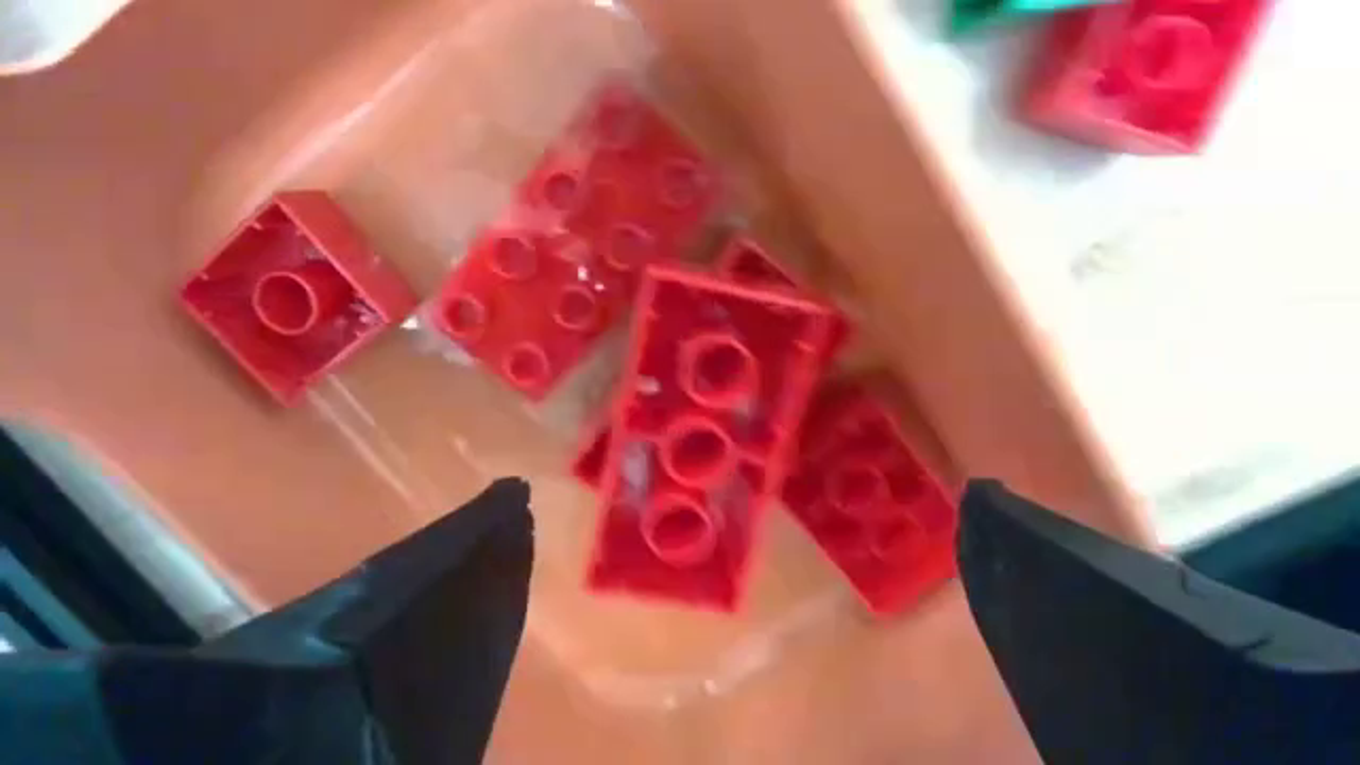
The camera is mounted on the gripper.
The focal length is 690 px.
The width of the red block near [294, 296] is 0.035 m.
